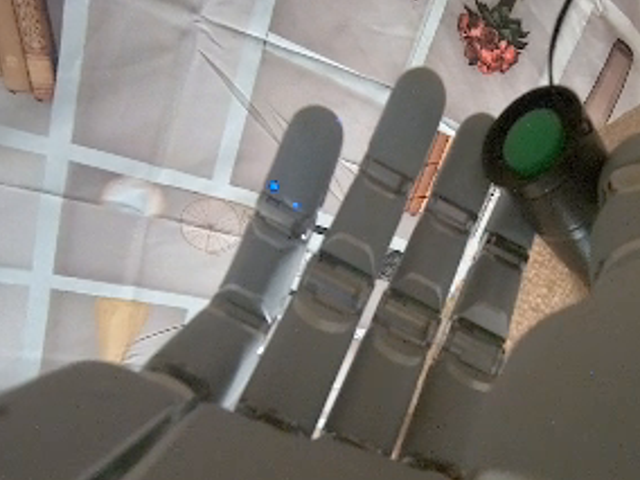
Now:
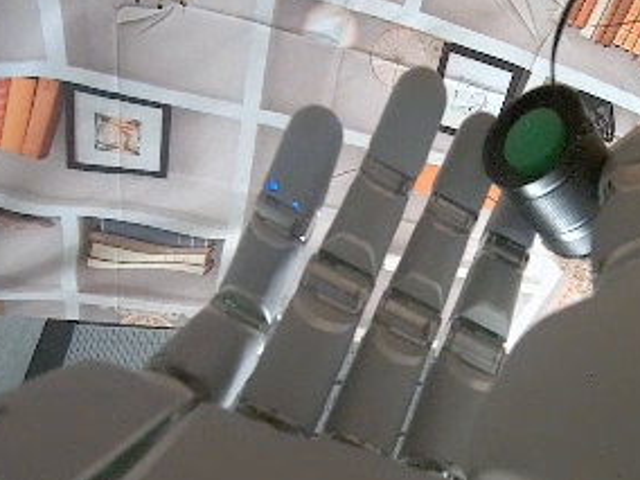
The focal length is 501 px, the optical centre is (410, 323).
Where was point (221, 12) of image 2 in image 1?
[2, 183]
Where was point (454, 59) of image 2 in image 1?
hidden
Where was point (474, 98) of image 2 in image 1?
hidden
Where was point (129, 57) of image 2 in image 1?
out of view
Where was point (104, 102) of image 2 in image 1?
out of view
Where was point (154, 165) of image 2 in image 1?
out of view
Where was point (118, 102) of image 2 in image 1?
out of view
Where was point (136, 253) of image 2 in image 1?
out of view
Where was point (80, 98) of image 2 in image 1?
out of view
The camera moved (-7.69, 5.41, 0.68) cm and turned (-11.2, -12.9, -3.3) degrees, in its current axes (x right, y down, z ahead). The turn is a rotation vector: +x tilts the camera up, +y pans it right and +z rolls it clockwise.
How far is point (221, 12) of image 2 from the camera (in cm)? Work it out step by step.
Same point in image 1: (2, 183)
Lens distortion: small, but non-square pixels can throw off triangulation
Estimated depth ≈ 52.6 cm
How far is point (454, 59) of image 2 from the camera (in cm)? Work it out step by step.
Same point in image 1: hidden, so can't triangulate
Estimated depth ≈ 59.3 cm
